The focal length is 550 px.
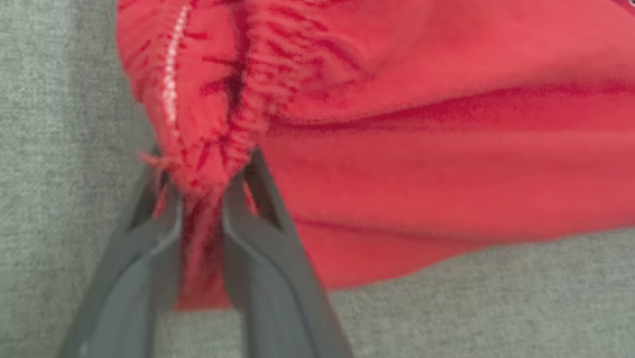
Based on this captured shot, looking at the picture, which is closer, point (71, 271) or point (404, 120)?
point (71, 271)

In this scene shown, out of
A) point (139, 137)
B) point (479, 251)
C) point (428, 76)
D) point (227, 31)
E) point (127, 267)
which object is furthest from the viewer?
point (479, 251)

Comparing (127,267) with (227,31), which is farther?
(227,31)

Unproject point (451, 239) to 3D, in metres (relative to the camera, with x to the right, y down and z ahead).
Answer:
(0.032, 0.015, 0.153)

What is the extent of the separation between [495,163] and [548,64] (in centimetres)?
3.0

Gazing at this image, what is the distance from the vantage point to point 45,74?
0.104m

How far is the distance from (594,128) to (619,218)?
0.091 ft

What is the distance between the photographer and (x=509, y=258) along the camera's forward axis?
0.164m

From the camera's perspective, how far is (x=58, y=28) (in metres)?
0.109

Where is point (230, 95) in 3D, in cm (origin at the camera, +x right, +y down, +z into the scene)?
(-1.5, -1.4, 9.4)

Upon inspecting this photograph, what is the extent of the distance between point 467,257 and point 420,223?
0.063 feet

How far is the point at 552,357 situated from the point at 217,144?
0.383 ft

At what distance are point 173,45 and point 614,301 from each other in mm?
153

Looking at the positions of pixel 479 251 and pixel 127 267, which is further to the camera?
pixel 479 251

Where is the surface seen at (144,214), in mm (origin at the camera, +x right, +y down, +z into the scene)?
(-25, 5, 78)

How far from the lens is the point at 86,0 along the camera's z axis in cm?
11.4

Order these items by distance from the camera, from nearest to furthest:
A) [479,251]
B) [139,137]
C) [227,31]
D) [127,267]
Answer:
[127,267] < [227,31] < [139,137] < [479,251]

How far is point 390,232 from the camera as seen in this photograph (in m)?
0.142

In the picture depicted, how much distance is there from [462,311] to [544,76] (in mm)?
67

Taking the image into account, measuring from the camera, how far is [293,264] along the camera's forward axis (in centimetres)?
7.4

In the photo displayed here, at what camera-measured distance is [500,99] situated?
0.549 feet

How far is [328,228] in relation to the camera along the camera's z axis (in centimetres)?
13.1

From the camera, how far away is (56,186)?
0.101 m
